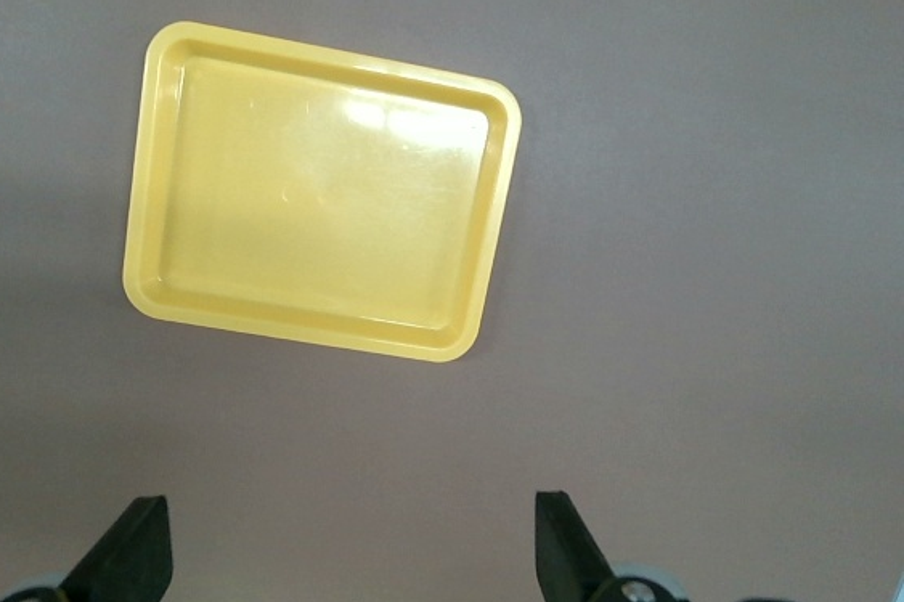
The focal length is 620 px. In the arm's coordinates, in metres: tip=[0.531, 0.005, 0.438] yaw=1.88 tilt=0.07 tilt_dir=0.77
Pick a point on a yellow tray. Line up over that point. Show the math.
Yellow tray: pixel (318, 190)
Going straight down, the gripper lands at: (364, 259)
Gap right in the image ≈ -0.042 m
Gap up in the image ≈ 0.067 m
Image right, in the arm's axes = (cos(yaw), sin(yaw)) = (cos(1.88), sin(1.88)) = (-0.304, 0.953)
Image up, in the arm's axes = (-sin(yaw), cos(yaw)) = (-0.953, -0.304)
Move = gap right · image right + gap up · image up = -0.042 · (-0.304, 0.953) + 0.067 · (-0.953, -0.304) = (-0.051, -0.060) m
Goal = tip + move = (0.531, 0.005) + (-0.051, -0.060) = (0.480, -0.055) m
Length of the move = √((-0.051)² + (-0.060)²) = 0.079 m
Already lined up (within 0.02 m)? 0.079 ≥ 0.02, so no
